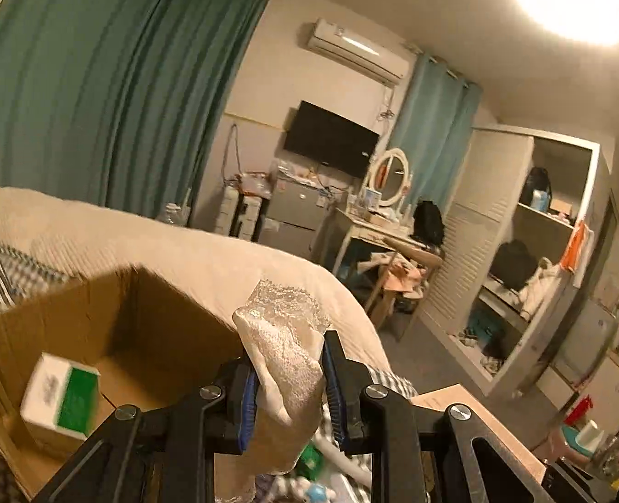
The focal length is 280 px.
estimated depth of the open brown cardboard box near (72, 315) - 0.239 meters
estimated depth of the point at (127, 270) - 0.312 meters
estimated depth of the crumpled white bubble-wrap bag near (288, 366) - 0.094 meters
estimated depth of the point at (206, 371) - 0.314 meters
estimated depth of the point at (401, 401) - 0.069 meters
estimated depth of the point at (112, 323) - 0.309 meters
